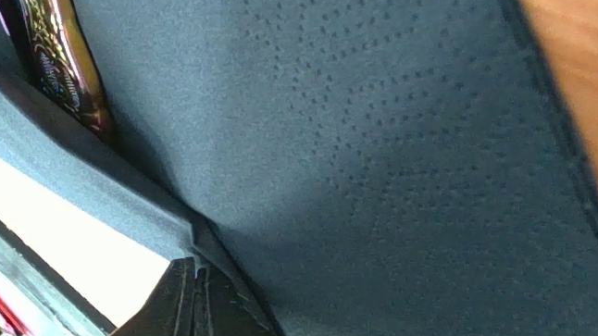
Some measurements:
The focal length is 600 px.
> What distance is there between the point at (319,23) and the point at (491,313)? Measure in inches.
About 1.8 in
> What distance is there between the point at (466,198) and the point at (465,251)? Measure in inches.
About 0.4 in
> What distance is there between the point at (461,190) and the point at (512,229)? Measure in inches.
About 0.3 in
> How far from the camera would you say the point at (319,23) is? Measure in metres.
About 0.073 m
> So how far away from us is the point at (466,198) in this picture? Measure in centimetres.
About 7.6 cm
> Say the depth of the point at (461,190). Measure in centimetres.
About 7.6 cm
